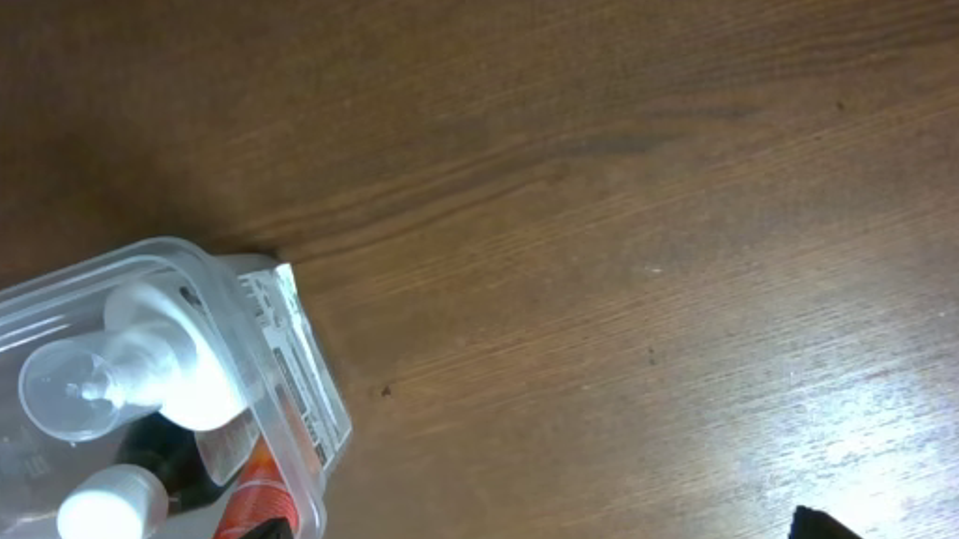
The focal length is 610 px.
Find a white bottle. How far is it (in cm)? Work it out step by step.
Pixel: (116, 375)
Edge pixels: (30, 418), (214, 335)
Size in pixels = √((214 − 30)² + (418 − 335)²) = 202 px
True size ≈ 6.1 cm
Depth = focal length × true size / size in pixels = 610 × 6.1 / 202 = 18.4 cm
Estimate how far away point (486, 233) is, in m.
0.310
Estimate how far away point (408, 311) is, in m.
0.318
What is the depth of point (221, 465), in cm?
27.4
